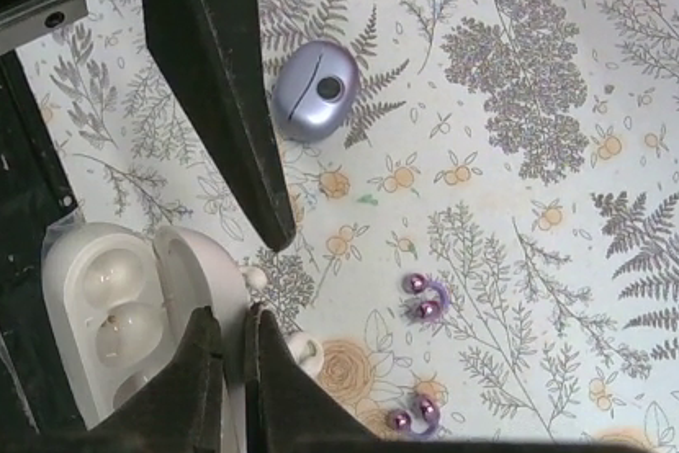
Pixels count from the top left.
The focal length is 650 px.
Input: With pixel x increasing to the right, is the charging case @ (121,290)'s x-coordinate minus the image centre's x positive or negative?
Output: Negative.
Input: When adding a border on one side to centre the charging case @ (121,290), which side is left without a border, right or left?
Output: Right.
